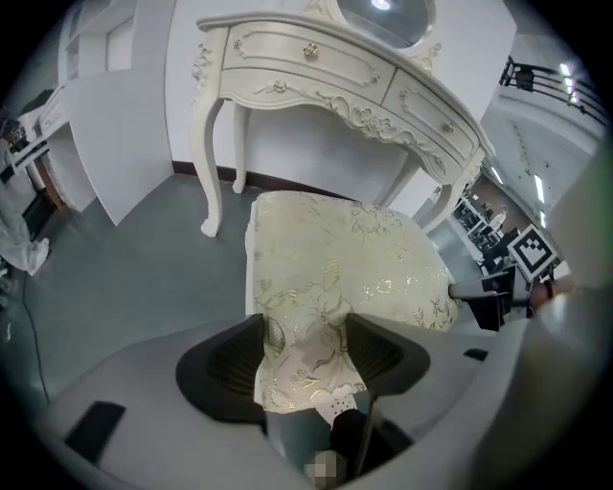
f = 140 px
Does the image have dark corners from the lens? Yes, the corners are black from the wide fisheye-style lens.
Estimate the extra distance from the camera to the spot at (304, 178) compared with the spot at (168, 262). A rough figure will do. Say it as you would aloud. thirty-four centimetres
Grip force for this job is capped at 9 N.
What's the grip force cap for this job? The grip force cap is 9 N.
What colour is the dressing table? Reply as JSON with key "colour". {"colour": "cream"}
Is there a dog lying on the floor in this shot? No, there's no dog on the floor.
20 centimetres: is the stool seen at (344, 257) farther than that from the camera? no
